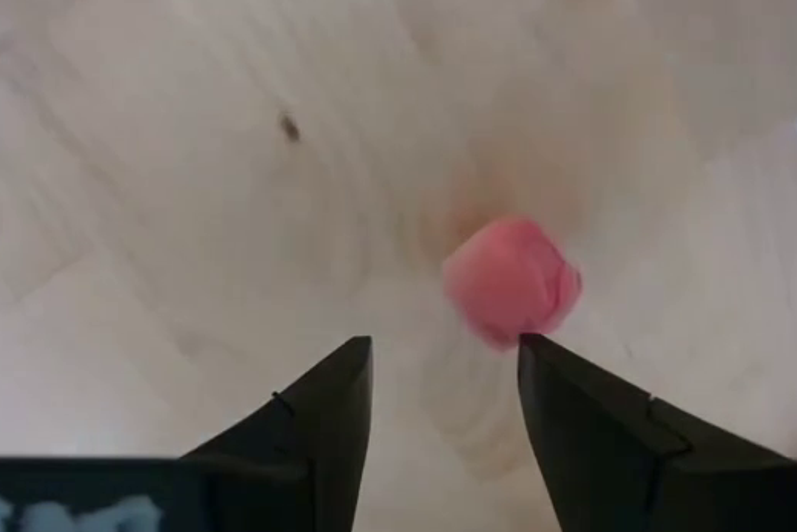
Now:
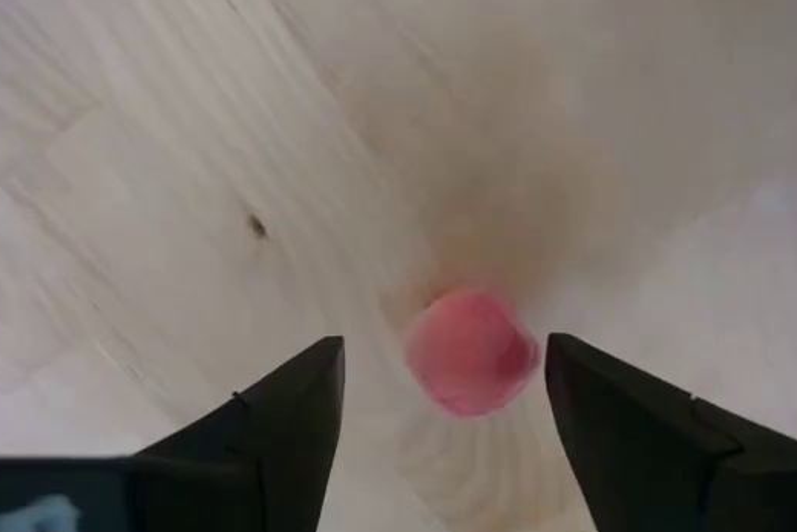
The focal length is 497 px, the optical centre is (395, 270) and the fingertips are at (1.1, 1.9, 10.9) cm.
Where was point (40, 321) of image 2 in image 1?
[36, 232]
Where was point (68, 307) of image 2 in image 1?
[68, 216]
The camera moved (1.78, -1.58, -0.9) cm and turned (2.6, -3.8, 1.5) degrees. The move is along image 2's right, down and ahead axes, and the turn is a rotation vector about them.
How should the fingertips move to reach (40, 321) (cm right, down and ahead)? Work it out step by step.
Match in image 1: (36, 232)
Lens distortion: small
Without the rotation = (36, 232) rotated by (-2.6, 3.8, -1.5) degrees = (84, 264)
Disparity in y = 264 - 321 = -57 px
Pixels from centre = 264 - 270 = -6 px
Depth = (focal length · move down - pixels from centre · move ahead) / disparity = (497 · (-1.58) - (-6) · (-0.9)) / (-57) = (-785.26 - 5.4) / (-57) = -790.66 / (-57) = 13.9 cm
Right of the camera = (x - centre x) · depth / focal length = (40 - 395) · 13.9 / 497 = -9.9 cm
Down from the camera = (y - centre y) · depth / focal length = (321 - 270) · 13.9 / 497 = 1.4 cm
Offset = (right, down, depth) - fingertips = (-9.9, 1.4, 13.9) - (1.1, 1.9, 10.9) = (-11.0, -0.5, 3.0) cm
Between the fingers? no
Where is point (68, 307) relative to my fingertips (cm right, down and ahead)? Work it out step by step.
Match in image 1: (68, 216)
Lens distortion: small
Without the rotation = (68, 216) rotated by (-2.6, 3.8, -1.5) degrees = (113, 248)
Disparity in y = 248 - 307 = -59 px
Pixels from centre = 248 - 270 = -22 px
Depth = (focal length · move down - pixels from centre · move ahead) / disparity = (497 · (-1.58) - (-22) · (-0.9)) / (-59) = (-785.26 - 19.8) / (-59) = -805.06 / (-59) = 13.6 cm
Right of the camera ≈ -9.1 cm
Down from the camera ≈ 1.0 cm
Offset = (right, down, depth) - fingertips = (-9.1, 1.0, 13.6) - (1.1, 1.9, 10.9) = (-10.2, -0.9, 2.7) cm
Between the fingers? no
